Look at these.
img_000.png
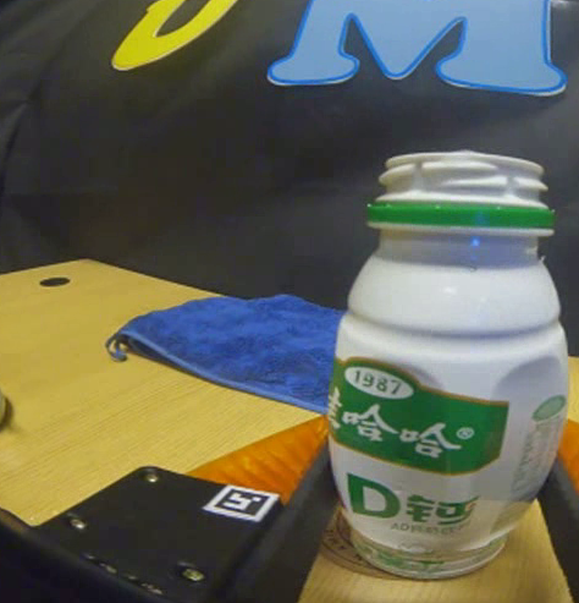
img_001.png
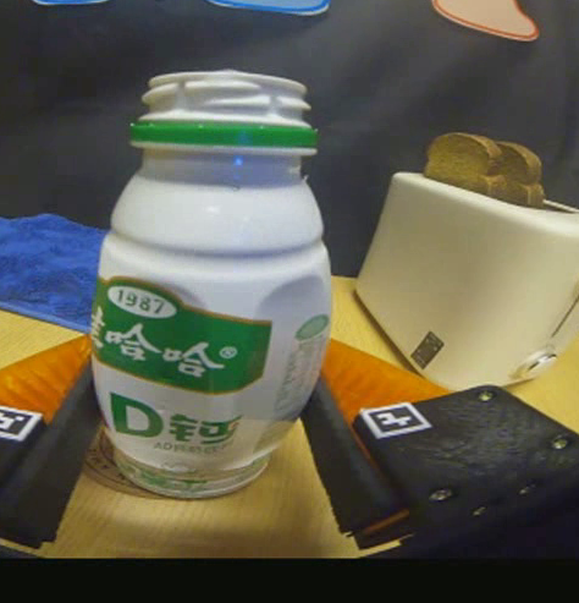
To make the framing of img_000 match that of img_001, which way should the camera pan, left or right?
right
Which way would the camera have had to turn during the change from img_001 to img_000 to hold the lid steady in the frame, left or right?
right
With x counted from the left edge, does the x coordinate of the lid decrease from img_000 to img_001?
yes
